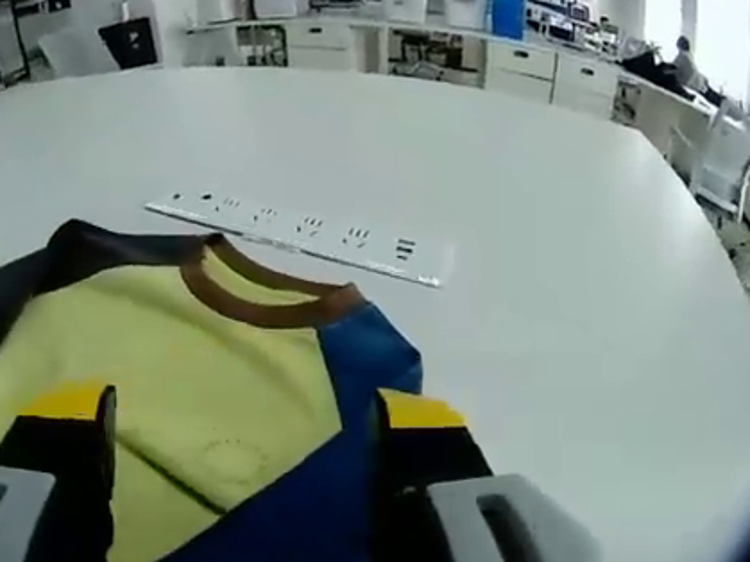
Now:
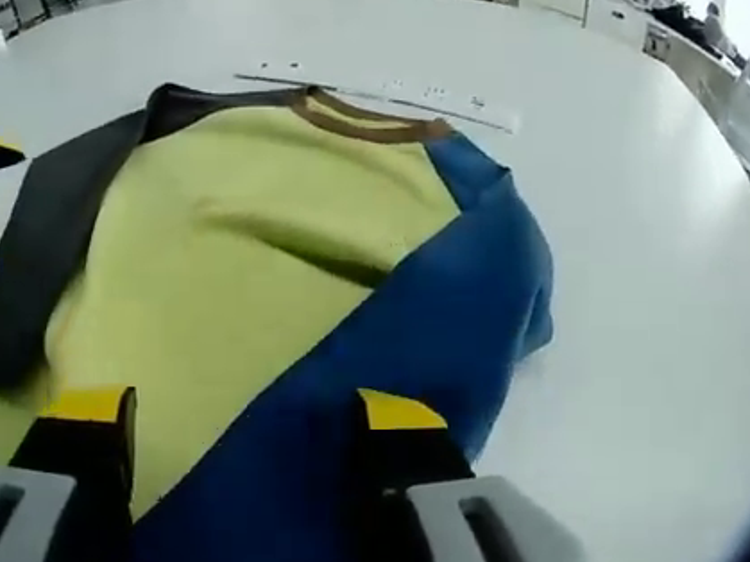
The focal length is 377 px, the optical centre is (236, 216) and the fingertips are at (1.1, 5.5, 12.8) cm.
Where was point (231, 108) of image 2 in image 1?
[121, 265]
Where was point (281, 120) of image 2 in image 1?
[167, 288]
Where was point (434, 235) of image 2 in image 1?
[306, 457]
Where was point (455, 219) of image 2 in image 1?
[334, 436]
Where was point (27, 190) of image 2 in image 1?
out of view
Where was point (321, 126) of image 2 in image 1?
[205, 301]
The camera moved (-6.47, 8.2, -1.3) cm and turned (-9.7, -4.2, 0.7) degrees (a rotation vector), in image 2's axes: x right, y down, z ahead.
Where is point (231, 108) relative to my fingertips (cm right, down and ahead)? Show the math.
Same point in image 1: (121, 265)
Lens distortion: small
With the camera's turn undone = (121, 265) rotated by (9.7, 4.2, -0.7) degrees = (152, 202)
Parallax in y = 202 - 108 = 94 px
Pixels from centre = 202 - 216 = -14 px
Depth = (focal length * move down - pixels from centre * move ahead) / parallax = (377 * 8.2 - (-14) * (-1.3)) / 94 = (3091.4 - 18.2) / 94 = 3073.2 / 94 = 32.7 cm
Right of the camera ~ -0.4 cm
Down from the camera ~ -9.7 cm
From the fingertips = (right, down, depth) - fingertips = (-0.4, -9.7, 32.7) - (1.1, 5.5, 12.8) = (-1.5, -15.2, 19.9) cm
Would the fingertips close on that exact spot? no
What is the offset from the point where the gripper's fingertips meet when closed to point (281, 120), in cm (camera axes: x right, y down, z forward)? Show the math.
Same point in image 1: (167, 288)
Lens distortion: small
With the camera's turn undone = (167, 288) rotated by (9.7, 4.2, -0.7) degrees = (197, 224)
Parallax in y = 224 - 120 = 104 px
Pixels from centre = 224 - 216 = 8 px
Depth = (focal length * move down - pixels from centre * move ahead) / parallax = (377 * 8.2 - 8 * (-1.3)) / 104 = (3091.4 - (-10.4)) / 104 = 3101.8 / 104 = 29.8 cm
Right of the camera ~ 3.7 cm
Down from the camera ~ -7.8 cm
From the fingertips = (right, down, depth) - fingertips = (3.7, -7.8, 29.8) - (1.1, 5.5, 12.8) = (2.6, -13.3, 17.0) cm
Would the fingertips close on that exact spot? no
